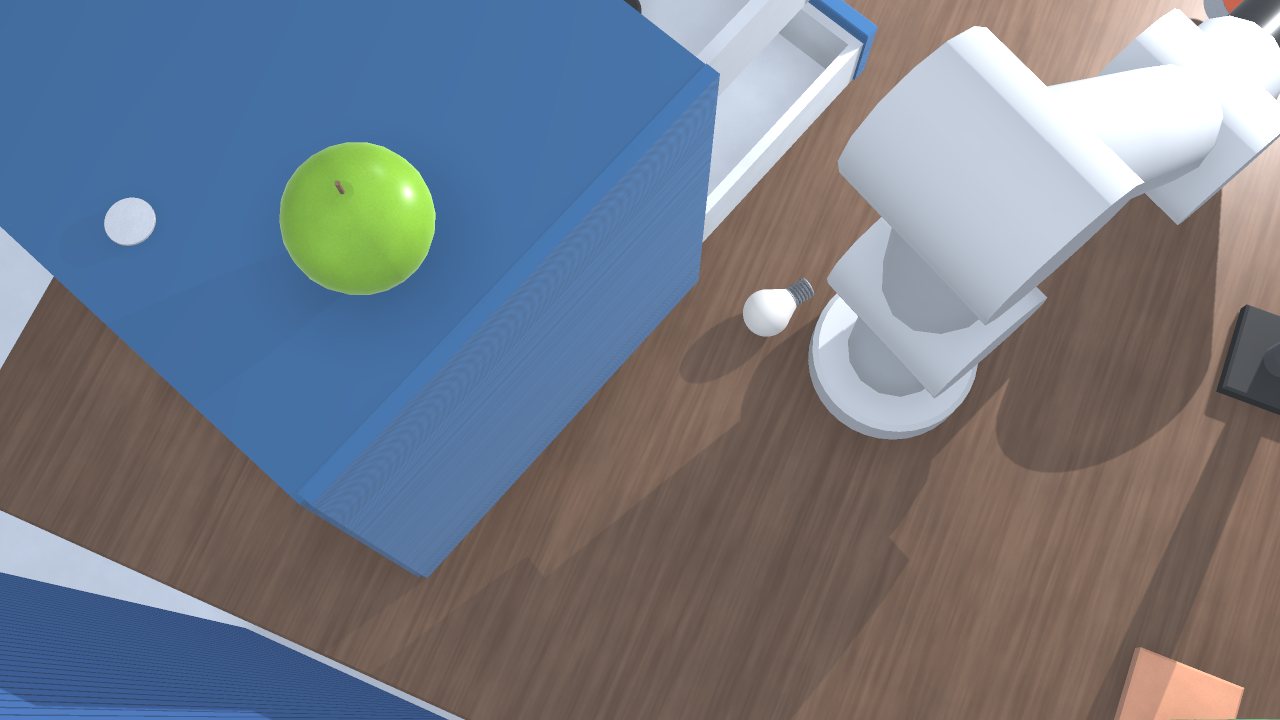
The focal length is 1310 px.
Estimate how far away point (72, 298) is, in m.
1.008
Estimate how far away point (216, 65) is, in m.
0.689
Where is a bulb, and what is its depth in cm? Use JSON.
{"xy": [774, 307], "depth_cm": 96.4}
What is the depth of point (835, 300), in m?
0.965
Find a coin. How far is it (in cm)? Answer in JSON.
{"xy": [130, 221], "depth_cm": 66.4}
